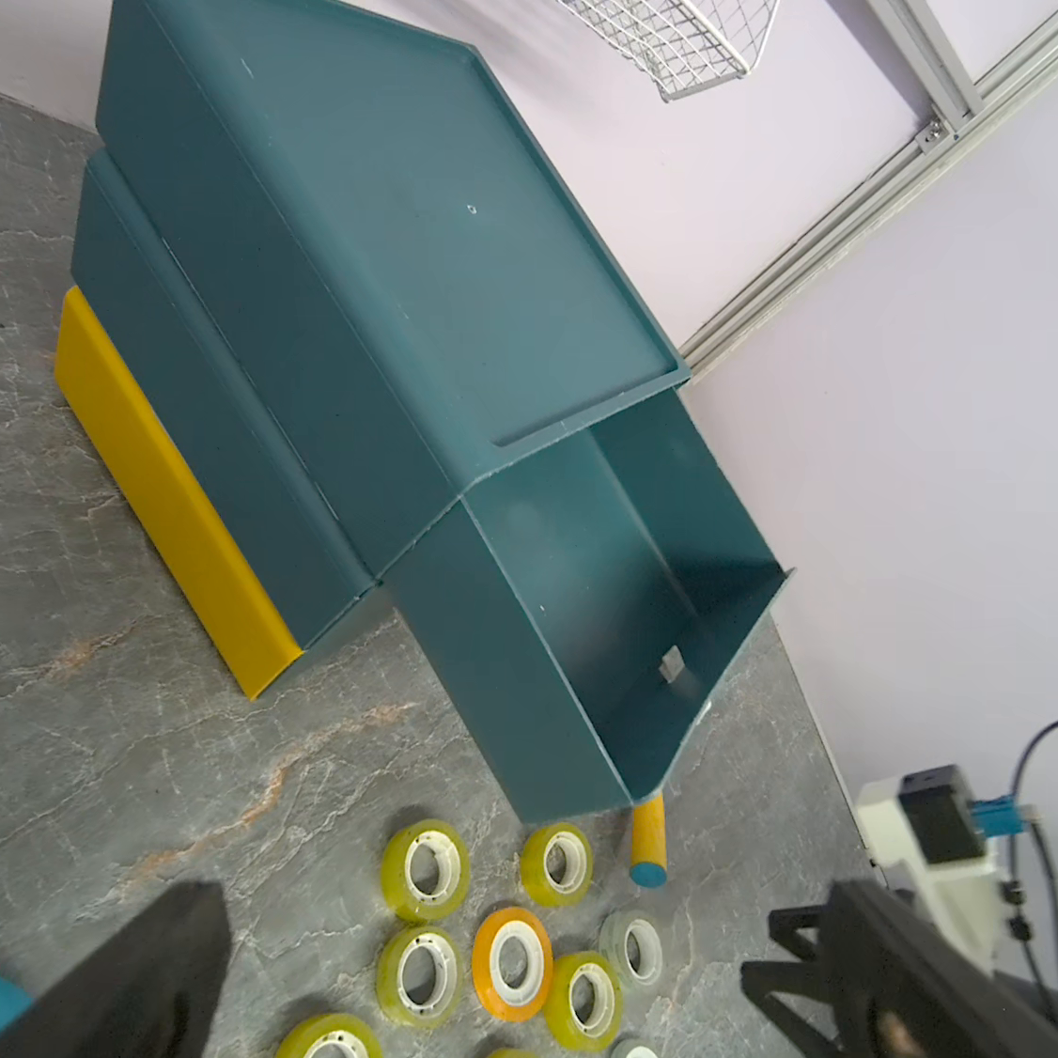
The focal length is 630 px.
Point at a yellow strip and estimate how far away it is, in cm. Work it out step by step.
Location: (181, 522)
Opposite edges: (61, 325), (276, 676)
Span in the image = √((276 - 61)² + (676 - 325)²) = 412 px
Physical span ≈ 19.6 cm
Depth = focal length × physical span / span in the image = 630 × 19.6 / 412 = 30.0 cm
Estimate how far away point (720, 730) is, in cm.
59.9
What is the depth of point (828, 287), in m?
0.793
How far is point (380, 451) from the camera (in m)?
0.216
